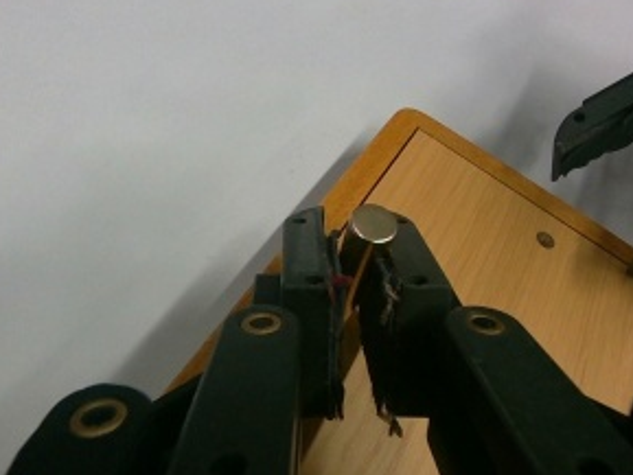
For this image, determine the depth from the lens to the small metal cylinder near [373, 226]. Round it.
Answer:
About 9 cm.
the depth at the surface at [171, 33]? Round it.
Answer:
About 18 cm.
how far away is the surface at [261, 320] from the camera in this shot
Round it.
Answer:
About 7 cm.
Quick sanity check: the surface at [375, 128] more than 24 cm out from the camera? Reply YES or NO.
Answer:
NO.
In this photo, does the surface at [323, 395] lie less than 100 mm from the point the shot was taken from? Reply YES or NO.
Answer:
YES.
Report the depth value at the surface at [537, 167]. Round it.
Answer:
About 20 cm.
